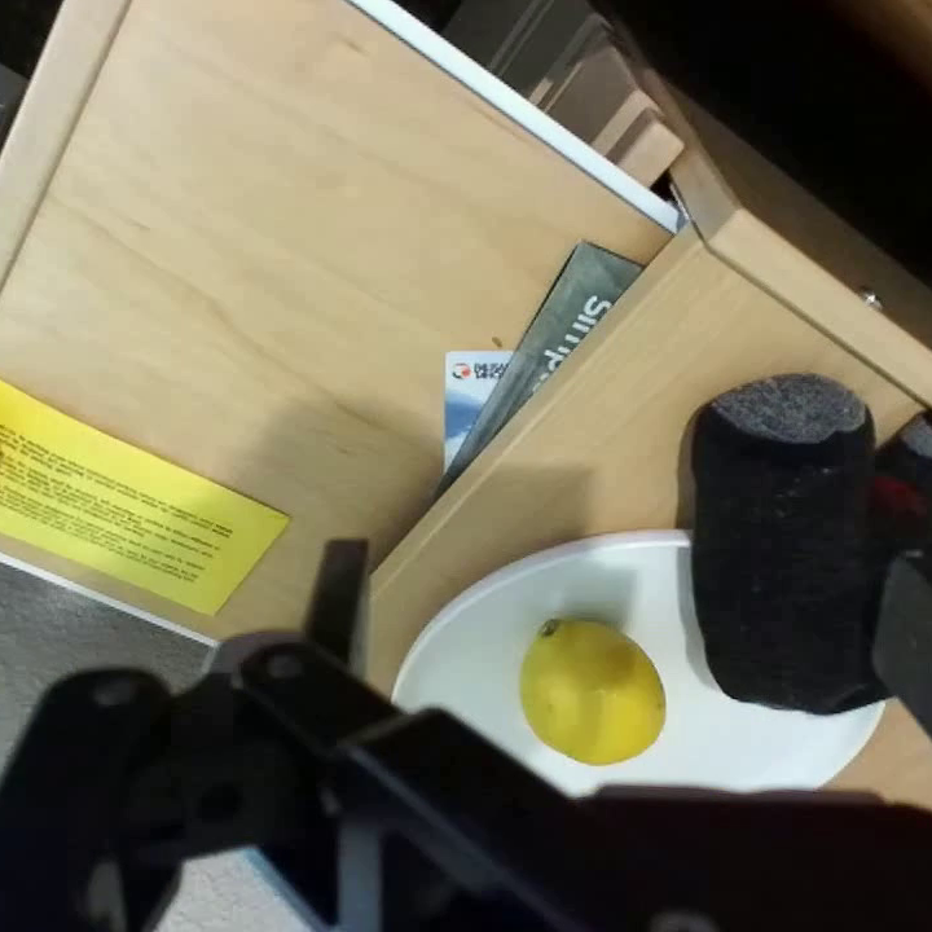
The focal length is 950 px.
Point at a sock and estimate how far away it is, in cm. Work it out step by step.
Pixel: (786, 431)
Edges: (691, 549), (869, 541)
Apparent size = sqrt((869 - 691)^2 + (549 - 541)^2) = 178 px
Physical size ≈ 7.4 cm
Depth = focal length * physical size / apparent size = 950 * 7.4 / 178 = 39.5 cm
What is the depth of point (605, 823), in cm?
8.1
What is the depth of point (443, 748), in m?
0.093
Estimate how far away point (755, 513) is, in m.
0.407
